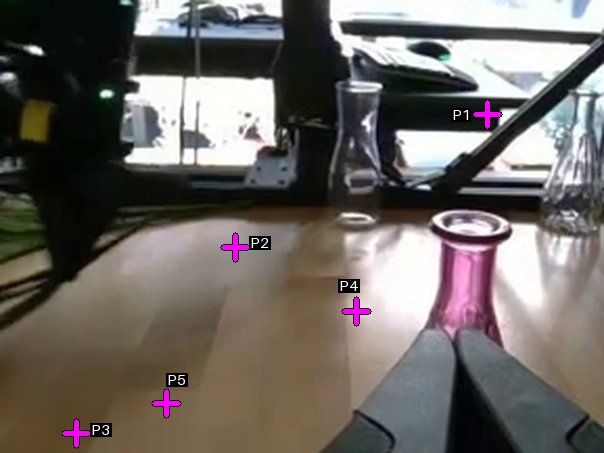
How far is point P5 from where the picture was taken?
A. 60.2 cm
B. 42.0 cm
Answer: B. 42.0 cm
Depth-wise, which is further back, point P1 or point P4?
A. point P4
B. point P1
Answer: B. point P1
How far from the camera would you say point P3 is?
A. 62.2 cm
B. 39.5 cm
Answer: B. 39.5 cm
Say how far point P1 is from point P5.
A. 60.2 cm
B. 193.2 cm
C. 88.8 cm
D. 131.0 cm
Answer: C. 88.8 cm
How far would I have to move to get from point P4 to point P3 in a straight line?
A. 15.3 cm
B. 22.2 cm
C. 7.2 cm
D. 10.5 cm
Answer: B. 22.2 cm
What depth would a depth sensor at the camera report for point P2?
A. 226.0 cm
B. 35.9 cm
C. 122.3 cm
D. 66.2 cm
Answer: D. 66.2 cm
